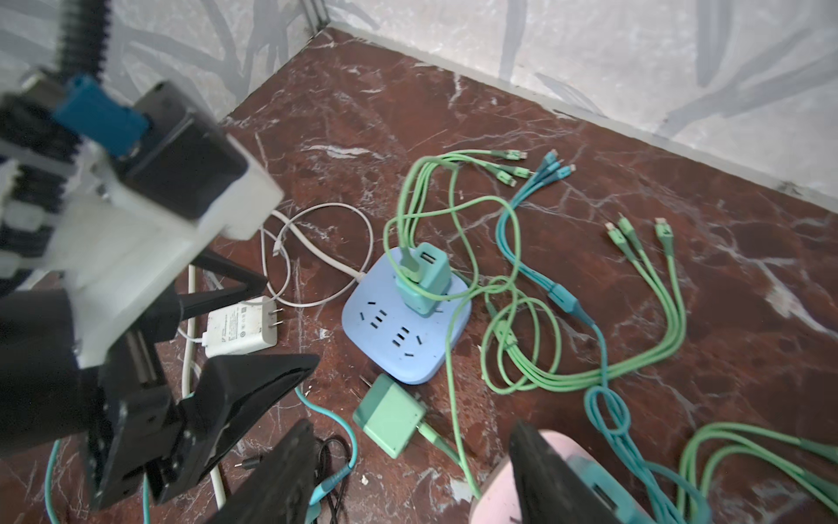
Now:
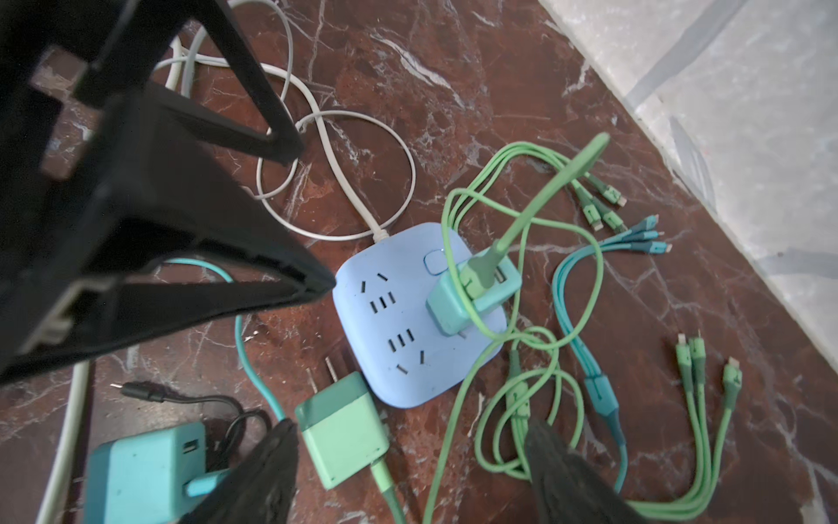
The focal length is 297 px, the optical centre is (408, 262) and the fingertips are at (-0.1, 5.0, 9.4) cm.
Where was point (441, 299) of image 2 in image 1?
[404, 294]
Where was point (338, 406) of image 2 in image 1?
[378, 401]
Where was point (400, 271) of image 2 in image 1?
[381, 293]
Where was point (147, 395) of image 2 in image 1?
[259, 461]
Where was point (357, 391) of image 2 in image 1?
[386, 384]
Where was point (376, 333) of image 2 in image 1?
[383, 341]
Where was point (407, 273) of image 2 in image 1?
[387, 291]
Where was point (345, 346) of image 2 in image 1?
[370, 362]
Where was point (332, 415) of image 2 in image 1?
[376, 408]
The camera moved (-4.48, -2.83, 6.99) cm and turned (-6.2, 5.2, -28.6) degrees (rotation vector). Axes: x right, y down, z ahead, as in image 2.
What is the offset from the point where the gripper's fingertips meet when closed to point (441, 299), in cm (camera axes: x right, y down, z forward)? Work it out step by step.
Same point in image 1: (404, 294)
Lens distortion: small
Corrected for the turn = (404, 294) rotated by (6.2, -5.2, 28.6) degrees = (371, 251)
Shift in x = 371 - 441 = -70 px
Pixels from centre = 371 - 408 = -37 px
Depth = (focal length * move right - pixels from centre * move ahead) / shift = (297 * (-4.48) - (-37) * 6.99) / (-70) = (-1330.56 - (-258.63)) / (-70) = -1071.93 / (-70) = 15.3 cm
Right of the camera = (x - centre x) * depth / focal length = (441 - 408) * 15.3 / 297 = 1.7 cm
Down from the camera = (y - centre y) * depth / focal length = (299 - 262) * 15.3 / 297 = 1.9 cm
From the fingertips = (right, down, depth) - fingertips = (1.7, 1.9, 15.3) - (-0.1, 5.0, 9.4) = (1.8, -3.1, 5.9) cm
Between the fingers? no
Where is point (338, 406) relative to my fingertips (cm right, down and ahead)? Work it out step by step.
Same point in image 1: (378, 401)
Lens distortion: small
Corrected for the turn = (378, 401) rotated by (6.2, -5.2, 28.6) degrees = (299, 331)
Shift in y = 331 - 406 = -75 px
Pixels from centre = 331 - 262 = 69 px
Depth = (focal length * move down - pixels from centre * move ahead) / shift = (297 * (-2.83) - 69 * 6.99) / (-75) = (-840.51 - 482.31) / (-75) = -1322.82 / (-75) = 17.6 cm
Right of the camera ≈ -4.1 cm
Down from the camera ≈ 8.0 cm
From the fingertips = (right, down, depth) - fingertips = (-4.1, 8.0, 17.6) - (-0.1, 5.0, 9.4) = (-4.0, 3.0, 8.2) cm
Between the fingers? no
